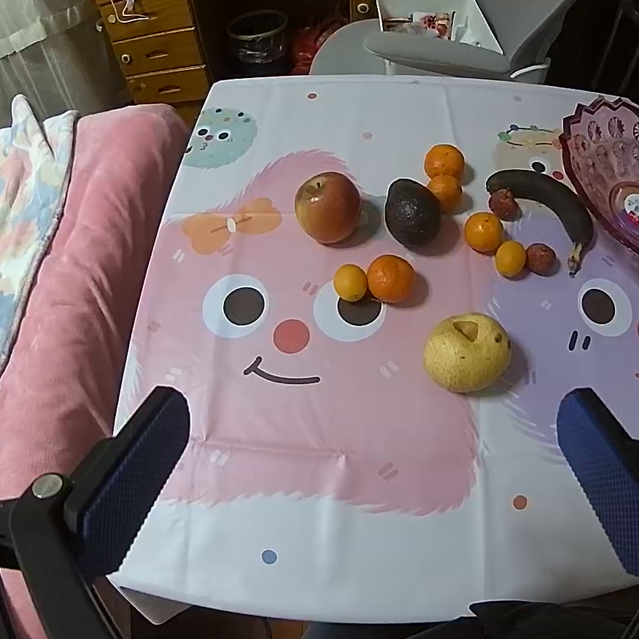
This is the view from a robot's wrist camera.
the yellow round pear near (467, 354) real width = 7cm
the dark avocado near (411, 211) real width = 7cm
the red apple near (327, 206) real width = 7cm
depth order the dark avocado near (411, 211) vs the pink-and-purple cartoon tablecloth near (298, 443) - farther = the dark avocado
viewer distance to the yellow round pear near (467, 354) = 34cm
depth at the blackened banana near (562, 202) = 46cm
